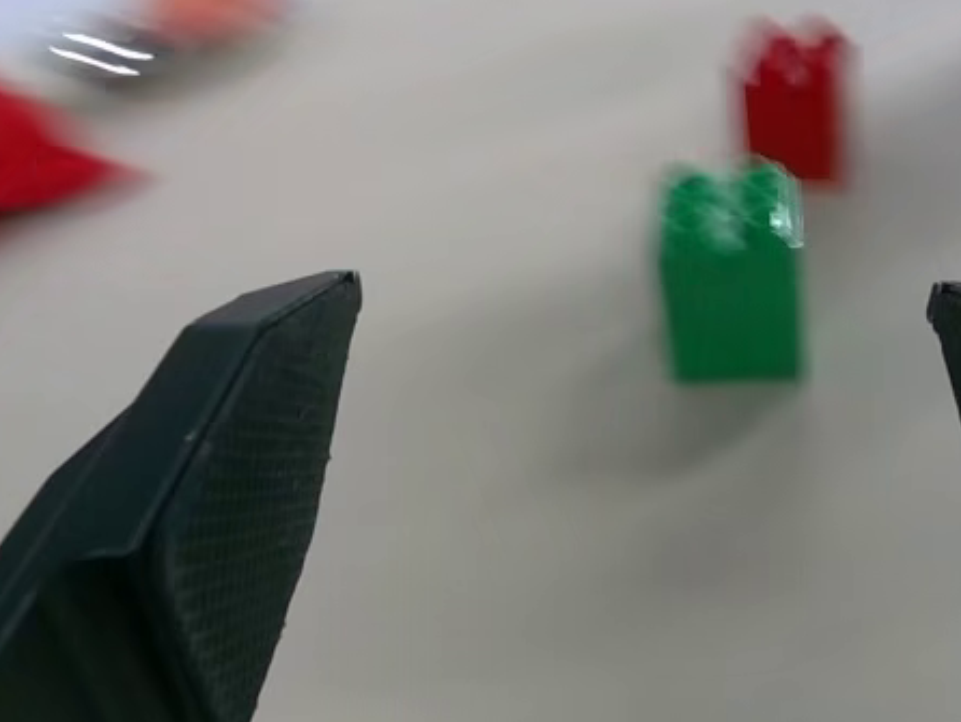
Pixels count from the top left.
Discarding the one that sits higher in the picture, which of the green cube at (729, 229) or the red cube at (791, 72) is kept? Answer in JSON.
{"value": "the green cube"}
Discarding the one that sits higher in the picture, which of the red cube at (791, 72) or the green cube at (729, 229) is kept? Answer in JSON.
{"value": "the green cube"}
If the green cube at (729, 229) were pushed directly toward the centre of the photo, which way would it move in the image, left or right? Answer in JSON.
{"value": "left"}
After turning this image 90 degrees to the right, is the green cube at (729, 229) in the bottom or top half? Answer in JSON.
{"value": "bottom"}
